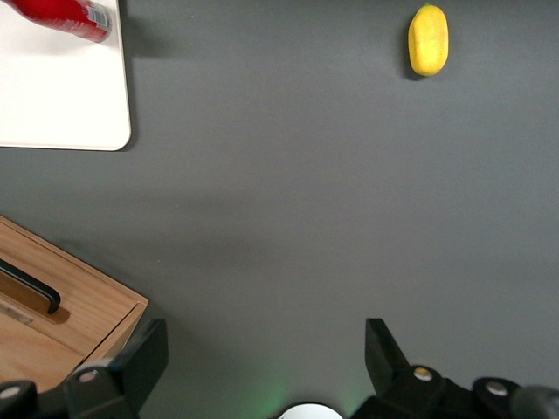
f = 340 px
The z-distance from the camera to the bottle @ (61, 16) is 39.1 centimeters.
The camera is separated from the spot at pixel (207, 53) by 49.3 centimeters.
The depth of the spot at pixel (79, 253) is 59.9 centimeters.
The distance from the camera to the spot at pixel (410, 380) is 9.3 centimeters.
